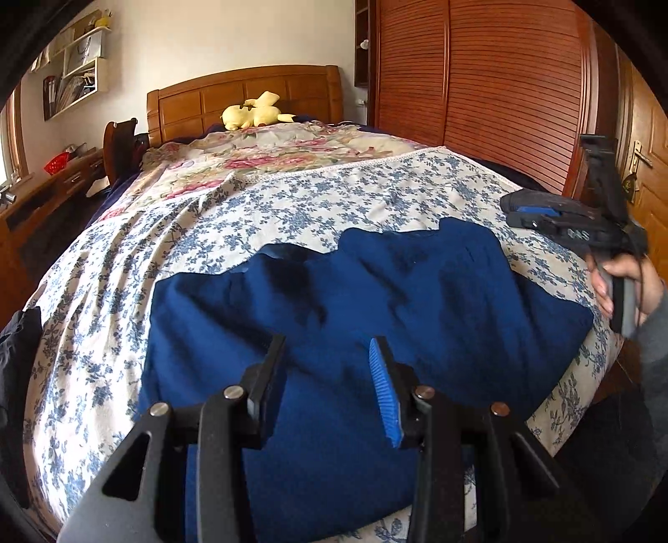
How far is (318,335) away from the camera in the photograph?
0.242 m

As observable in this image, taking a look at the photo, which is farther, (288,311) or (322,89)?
(322,89)

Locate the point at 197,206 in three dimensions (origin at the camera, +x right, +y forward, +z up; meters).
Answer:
(-0.323, 0.541, 0.171)

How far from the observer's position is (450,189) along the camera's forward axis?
59.8cm

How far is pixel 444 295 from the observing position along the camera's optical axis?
0.265 meters

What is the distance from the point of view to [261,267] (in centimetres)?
29.7

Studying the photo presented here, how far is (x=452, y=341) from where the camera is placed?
21.5 centimetres

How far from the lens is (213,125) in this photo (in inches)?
52.51

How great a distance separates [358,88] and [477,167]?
1.599m

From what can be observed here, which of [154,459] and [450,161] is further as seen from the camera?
[450,161]

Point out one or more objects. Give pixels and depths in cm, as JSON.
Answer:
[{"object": "blue-flowered spread", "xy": [292, 209], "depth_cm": 53.0}, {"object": "yellow plush toy", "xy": [251, 115], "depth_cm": 134.5}, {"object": "dark blue garment", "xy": [418, 293], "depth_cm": 27.7}]

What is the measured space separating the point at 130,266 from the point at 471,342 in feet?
1.749

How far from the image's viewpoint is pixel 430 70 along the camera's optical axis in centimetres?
90.1

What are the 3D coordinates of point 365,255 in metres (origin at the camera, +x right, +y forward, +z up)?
(0.046, 0.345, 0.030)

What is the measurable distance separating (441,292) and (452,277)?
0.110 ft

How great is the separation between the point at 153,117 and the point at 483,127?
1.976 meters

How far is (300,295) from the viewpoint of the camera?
0.947 feet

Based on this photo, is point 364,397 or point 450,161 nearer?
point 364,397
